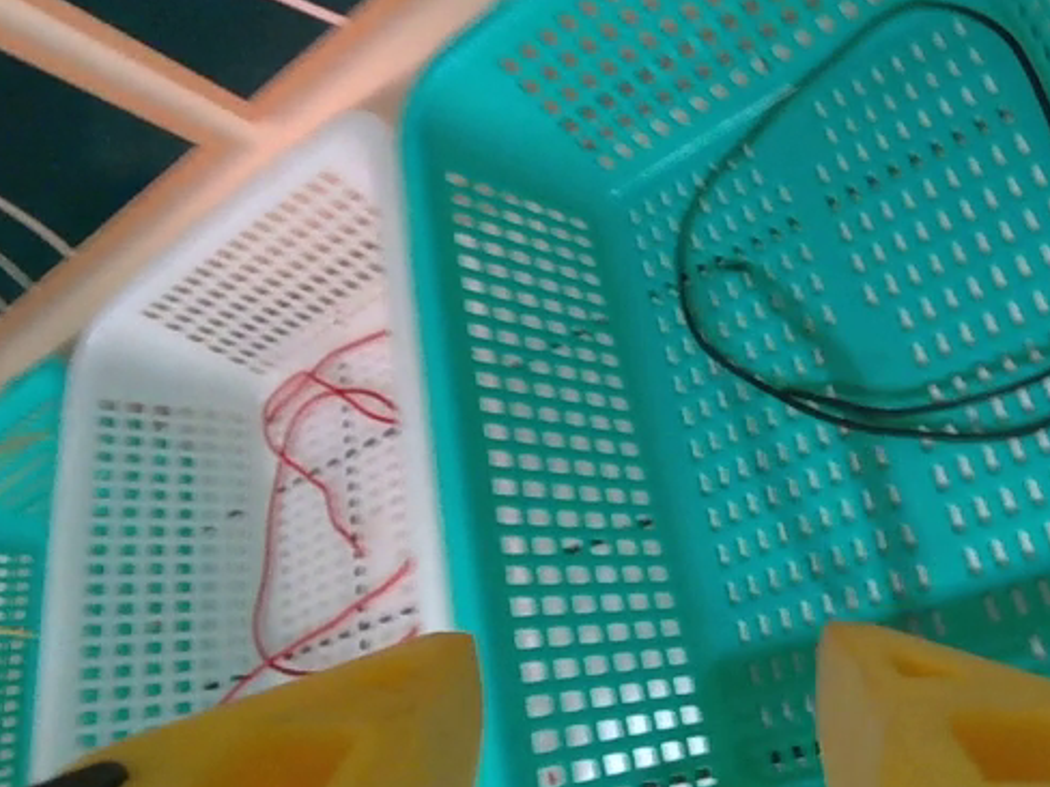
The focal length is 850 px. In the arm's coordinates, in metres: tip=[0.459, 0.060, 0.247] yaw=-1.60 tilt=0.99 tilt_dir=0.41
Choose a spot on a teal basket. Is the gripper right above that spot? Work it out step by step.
Teal basket: pixel (661, 532)
Going straight down, the gripper lands at: (1036, 692)
Gap right in the image ≈ -0.129 m
Gap up in the image ≈ 0.063 m
Image right, in the arm's axes = (cos(yaw), sin(yaw)) = (cos(-1.60), sin(-1.60)) = (-0.029, -1.000)
Image up, in the arm's axes = (-sin(yaw), cos(yaw)) = (1.000, -0.029)
Move = gap right × image right + gap up × image up = -0.129 × (-0.029, -1.000) + 0.063 × (1.000, -0.029) = (0.067, 0.127) m
Target = tip + move = (0.459, 0.060) + (0.067, 0.127) = (0.526, 0.187) m
Distance to move = √(0.067² + 0.127²) = 0.144 m
Lined up (within 0.02 m)? 0.144 ≥ 0.02, so no
